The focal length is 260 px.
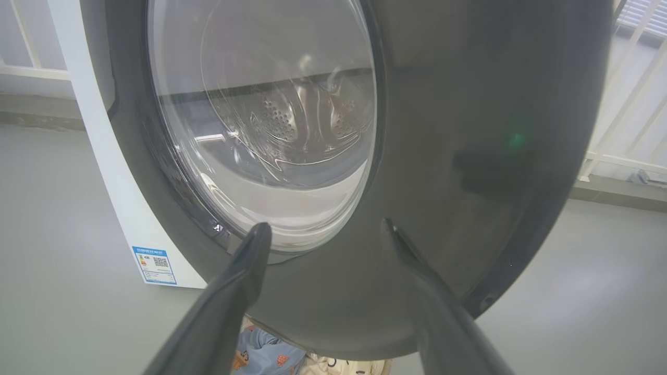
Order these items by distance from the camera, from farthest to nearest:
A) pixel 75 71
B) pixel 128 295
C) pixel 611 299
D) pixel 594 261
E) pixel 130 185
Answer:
pixel 594 261
pixel 611 299
pixel 128 295
pixel 130 185
pixel 75 71

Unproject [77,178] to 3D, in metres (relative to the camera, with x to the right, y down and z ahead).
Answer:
(-0.921, -0.083, 0.873)

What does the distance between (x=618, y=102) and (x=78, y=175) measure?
8.014 ft

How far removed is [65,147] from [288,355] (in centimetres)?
134.4

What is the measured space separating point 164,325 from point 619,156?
2.203 metres

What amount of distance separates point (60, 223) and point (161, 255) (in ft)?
1.543

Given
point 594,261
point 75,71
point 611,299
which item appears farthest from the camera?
point 594,261

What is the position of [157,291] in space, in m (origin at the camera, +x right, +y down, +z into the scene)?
(-0.401, 0.204, 0.567)

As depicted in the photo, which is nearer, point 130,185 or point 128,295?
point 130,185

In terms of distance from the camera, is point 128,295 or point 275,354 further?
point 128,295

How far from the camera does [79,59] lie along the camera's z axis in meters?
0.311

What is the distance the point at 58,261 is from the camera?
23.10 inches

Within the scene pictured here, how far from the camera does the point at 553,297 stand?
2.420 feet

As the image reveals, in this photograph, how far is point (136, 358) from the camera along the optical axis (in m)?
0.451

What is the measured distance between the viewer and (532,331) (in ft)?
2.065

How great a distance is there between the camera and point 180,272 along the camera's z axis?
20.79 inches

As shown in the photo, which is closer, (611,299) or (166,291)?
(166,291)

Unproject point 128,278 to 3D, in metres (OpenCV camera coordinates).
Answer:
(-0.483, 0.181, 0.584)

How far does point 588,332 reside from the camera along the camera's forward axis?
25.48 inches

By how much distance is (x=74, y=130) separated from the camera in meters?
1.162

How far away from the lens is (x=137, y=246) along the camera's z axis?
488 mm

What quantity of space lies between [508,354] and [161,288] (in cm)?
80.4

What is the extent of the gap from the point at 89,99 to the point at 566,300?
1.183 metres
